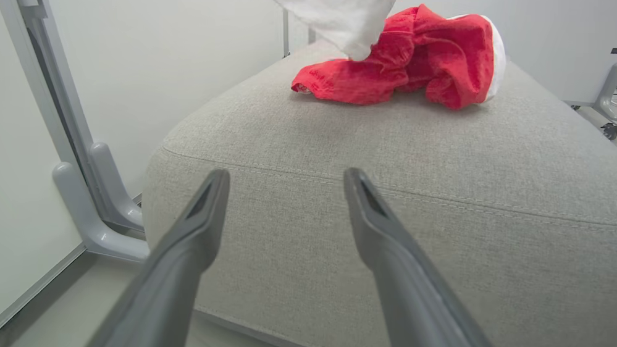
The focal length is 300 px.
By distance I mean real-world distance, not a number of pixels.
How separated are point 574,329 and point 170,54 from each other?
2.750 ft

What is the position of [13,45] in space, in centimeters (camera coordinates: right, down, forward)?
(-42.5, -18.4, 38.8)

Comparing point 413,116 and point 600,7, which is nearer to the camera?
point 413,116

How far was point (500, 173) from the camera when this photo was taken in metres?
0.264

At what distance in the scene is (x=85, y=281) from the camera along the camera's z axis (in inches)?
22.56

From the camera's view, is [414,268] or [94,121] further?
[94,121]

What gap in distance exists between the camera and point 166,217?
1.128 feet

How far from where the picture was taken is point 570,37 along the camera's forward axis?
0.980m

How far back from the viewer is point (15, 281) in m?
0.445

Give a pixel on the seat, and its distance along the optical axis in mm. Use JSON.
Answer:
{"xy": [406, 202], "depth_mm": 264}

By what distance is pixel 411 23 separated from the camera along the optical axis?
0.320m

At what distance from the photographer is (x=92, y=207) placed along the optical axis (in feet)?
1.859

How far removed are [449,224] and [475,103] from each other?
15.1 centimetres

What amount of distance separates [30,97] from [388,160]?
0.530 m

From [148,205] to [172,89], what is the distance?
1.600 ft

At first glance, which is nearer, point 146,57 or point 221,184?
point 221,184

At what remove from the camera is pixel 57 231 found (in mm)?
504

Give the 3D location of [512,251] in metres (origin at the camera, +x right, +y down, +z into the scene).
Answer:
(0.160, 0.061, 0.243)
